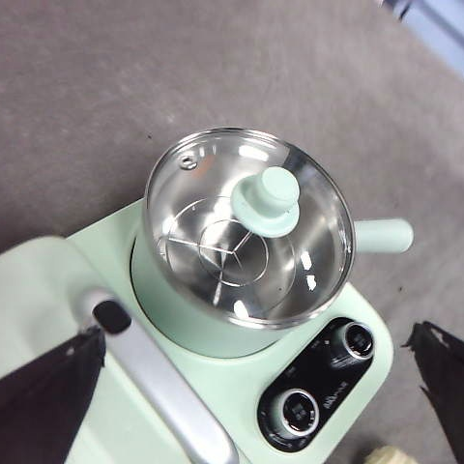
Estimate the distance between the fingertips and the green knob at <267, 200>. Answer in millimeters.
162 mm
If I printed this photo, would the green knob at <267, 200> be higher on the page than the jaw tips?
yes
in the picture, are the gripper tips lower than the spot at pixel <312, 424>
no
